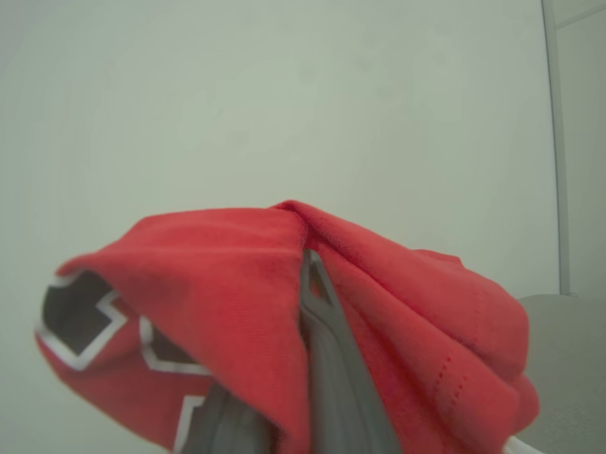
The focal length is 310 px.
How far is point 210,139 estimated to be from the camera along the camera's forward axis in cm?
53.1

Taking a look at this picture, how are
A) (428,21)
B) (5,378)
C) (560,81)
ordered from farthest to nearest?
(560,81) > (428,21) > (5,378)

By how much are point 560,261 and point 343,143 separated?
770 mm

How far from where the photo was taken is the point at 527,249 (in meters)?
0.843

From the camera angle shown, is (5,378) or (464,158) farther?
(464,158)

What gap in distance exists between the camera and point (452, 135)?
720mm

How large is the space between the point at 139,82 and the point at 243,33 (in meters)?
0.184

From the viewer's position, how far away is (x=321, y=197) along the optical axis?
60.7 centimetres

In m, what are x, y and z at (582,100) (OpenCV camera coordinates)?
(0.722, -0.329, 0.788)

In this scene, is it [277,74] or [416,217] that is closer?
[277,74]

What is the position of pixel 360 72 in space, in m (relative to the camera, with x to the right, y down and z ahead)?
(0.113, -0.297, 0.617)

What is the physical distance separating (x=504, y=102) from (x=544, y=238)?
0.403m

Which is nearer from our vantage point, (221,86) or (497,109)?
(221,86)

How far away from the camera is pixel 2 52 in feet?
1.363

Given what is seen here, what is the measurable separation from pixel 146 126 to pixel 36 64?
154 mm

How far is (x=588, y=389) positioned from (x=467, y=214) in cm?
44.2

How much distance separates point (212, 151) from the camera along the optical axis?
21.04 inches

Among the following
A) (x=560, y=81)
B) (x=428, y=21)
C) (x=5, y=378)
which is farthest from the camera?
(x=560, y=81)

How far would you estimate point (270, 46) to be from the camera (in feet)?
1.809

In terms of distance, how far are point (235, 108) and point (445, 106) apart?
46.8 centimetres

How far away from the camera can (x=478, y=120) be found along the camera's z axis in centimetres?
74.7

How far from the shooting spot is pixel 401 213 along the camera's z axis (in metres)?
0.683

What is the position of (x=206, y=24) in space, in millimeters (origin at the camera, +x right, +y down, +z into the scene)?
(-150, -316, 508)
